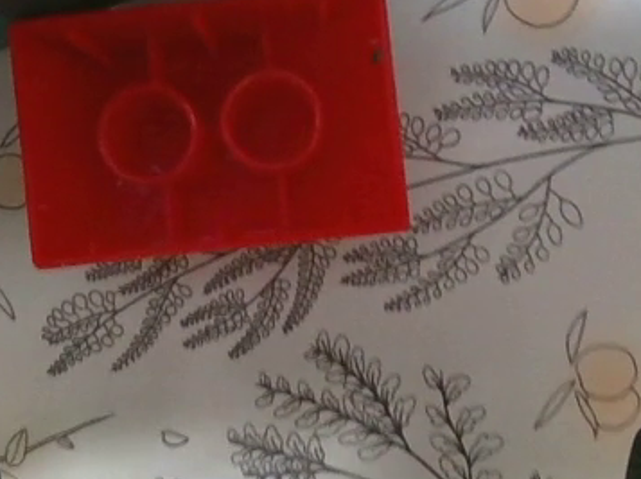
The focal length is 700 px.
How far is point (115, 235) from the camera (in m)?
0.090
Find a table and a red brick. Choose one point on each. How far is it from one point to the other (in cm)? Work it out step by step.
Table: at (525, 368), depth ≈ 10.9 cm
Red brick: at (212, 124), depth ≈ 8.9 cm
Difference in the image plane ≈ 5.9 cm
Depth difference = 10.9 - 8.9 = 2.0 cm
Distance = sqrt(difference in the image plane^2 + depth difference^2) = sqrt(5.9^2 + 2.0^2) = 6.2 cm
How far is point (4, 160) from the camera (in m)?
0.112
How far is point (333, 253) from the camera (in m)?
0.110
